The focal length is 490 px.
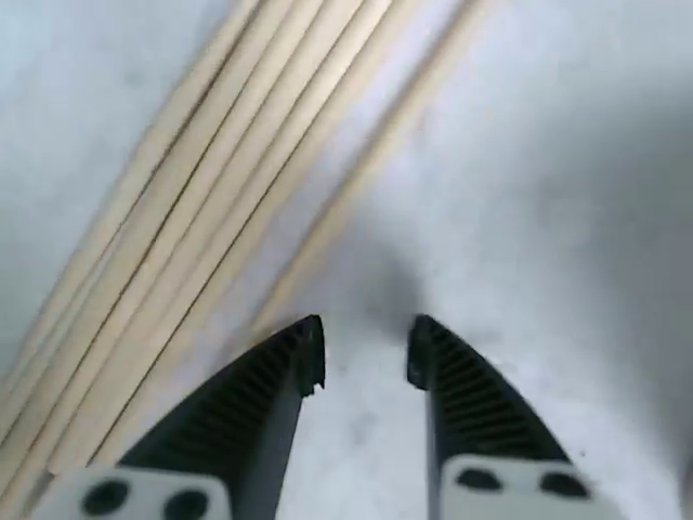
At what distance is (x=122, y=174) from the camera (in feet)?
0.444

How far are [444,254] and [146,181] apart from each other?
84mm

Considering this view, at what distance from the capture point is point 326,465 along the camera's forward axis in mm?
147

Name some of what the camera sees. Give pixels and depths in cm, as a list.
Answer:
- loose chopsticks [201, 221]: 13.6 cm

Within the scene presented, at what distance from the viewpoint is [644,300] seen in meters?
0.133

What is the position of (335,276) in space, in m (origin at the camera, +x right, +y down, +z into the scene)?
(-0.002, 0.006, 0.137)

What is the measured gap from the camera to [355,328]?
14.0 cm

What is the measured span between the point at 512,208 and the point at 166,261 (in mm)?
96

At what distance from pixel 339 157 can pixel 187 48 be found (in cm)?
4.8

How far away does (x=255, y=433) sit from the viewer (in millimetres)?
92

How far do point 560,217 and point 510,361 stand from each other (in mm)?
42

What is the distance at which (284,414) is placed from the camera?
0.346ft

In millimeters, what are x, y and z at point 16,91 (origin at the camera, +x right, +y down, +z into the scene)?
(-88, -44, 134)

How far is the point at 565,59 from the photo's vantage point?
0.406ft

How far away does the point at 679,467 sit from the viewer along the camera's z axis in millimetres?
139
